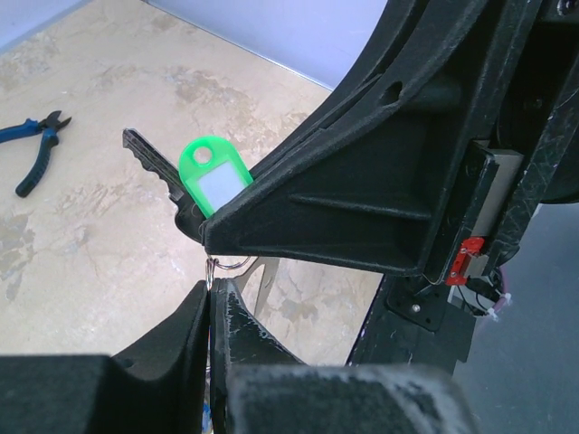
[INFO] distance the dark key blade at (x=151, y=161) to the green tag at (x=214, y=176): 1 in.
[INFO] the green tag width, estimated: 1 in.
[INFO] the dark key blade camera depth: 5 in.
